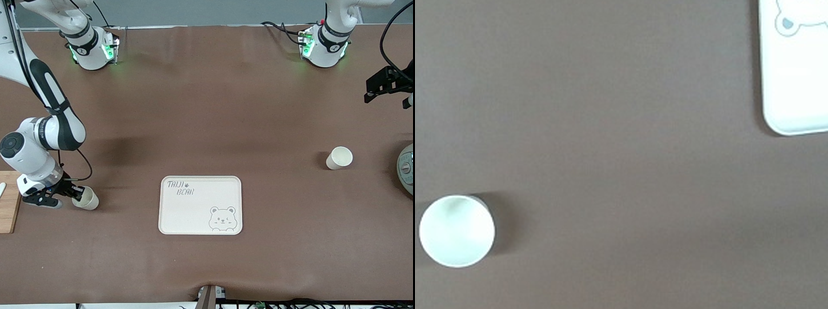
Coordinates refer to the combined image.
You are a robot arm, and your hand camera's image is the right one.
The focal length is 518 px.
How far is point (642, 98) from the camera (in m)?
0.614
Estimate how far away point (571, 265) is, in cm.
64.3
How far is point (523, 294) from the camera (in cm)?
64.4
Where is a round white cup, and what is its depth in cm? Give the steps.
Position in the image: (456, 229)
Edge pixels: (419, 240), (493, 222)
Span in pixels = sqrt((493 - 419)^2 + (240 - 222)^2) = 76 px
Real span ≈ 7.9 cm
Depth = focal length * real span / span in pixels = 518 * 7.9 / 76 = 53.8 cm
